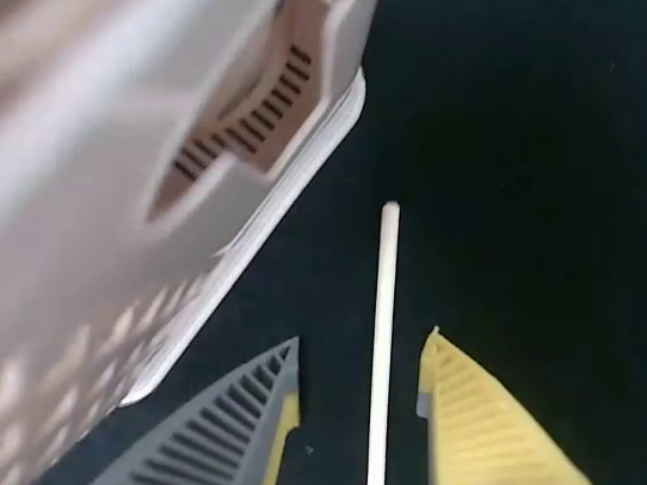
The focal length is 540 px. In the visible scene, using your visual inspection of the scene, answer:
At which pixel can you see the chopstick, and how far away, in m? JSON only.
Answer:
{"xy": [381, 308], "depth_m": 0.187}

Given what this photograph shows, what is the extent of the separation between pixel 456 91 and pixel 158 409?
15.0cm

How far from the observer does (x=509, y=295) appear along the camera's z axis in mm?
186

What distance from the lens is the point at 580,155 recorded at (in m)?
0.18

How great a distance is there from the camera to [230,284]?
18.6 centimetres

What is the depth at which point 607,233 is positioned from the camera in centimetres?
18.3

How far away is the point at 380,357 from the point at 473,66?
0.335 ft

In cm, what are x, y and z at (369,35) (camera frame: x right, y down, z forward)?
(1.5, -6.6, 17.3)

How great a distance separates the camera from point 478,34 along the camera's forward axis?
0.17 meters

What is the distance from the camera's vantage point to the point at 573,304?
187 millimetres

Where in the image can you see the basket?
(141, 141)

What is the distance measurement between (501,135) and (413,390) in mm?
92

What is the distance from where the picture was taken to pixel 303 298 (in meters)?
0.19

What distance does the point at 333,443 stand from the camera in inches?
7.65

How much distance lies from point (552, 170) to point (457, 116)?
0.04m

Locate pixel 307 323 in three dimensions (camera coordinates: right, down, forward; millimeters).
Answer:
(-6, 28, 188)
